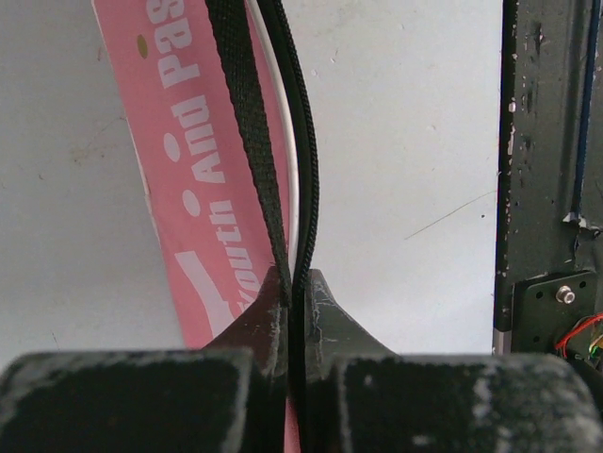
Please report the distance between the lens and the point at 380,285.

11.4 inches

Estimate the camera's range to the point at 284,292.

4.4 inches

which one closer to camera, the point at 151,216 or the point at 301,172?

The point at 301,172

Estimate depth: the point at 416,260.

11.4 inches

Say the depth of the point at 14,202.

8.9 inches

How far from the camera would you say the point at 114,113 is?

8.8 inches

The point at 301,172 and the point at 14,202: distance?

7.6 inches

